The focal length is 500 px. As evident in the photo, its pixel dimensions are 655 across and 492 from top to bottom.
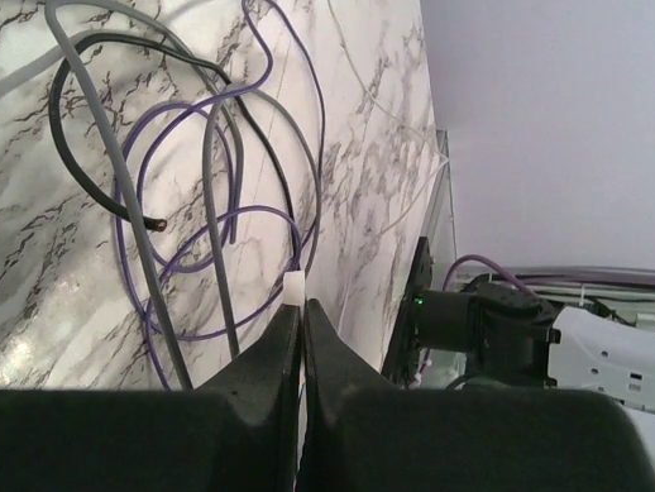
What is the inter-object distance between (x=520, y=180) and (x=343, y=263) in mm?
494

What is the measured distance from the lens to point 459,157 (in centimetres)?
74.7

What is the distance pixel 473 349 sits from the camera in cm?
47.4

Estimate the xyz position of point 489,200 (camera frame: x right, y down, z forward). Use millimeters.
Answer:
(254, -71, 783)

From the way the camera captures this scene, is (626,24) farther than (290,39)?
Yes

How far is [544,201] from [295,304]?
71.3cm

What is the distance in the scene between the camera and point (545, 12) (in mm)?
586

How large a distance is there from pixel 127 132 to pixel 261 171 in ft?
0.290

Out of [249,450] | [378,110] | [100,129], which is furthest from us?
[378,110]

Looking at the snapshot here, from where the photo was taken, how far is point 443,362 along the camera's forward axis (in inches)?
26.17

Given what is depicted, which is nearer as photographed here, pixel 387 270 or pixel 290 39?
pixel 290 39

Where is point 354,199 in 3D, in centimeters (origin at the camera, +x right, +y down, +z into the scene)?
(2.0, -3.5, 36.7)

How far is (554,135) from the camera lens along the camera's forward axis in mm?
686

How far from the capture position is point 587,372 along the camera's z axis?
421 mm

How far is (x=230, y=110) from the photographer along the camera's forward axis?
216mm

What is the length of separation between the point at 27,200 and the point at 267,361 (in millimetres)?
84

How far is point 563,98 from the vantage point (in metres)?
0.647

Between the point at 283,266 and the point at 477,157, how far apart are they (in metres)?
0.549

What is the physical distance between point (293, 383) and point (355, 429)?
0.052 metres

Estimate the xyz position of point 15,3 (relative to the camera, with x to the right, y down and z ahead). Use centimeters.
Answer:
(-8.0, -6.3, 12.3)

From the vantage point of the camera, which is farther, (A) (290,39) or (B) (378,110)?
(B) (378,110)

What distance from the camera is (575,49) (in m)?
0.605

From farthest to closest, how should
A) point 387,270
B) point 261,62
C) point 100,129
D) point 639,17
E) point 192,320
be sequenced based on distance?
point 639,17
point 387,270
point 261,62
point 192,320
point 100,129
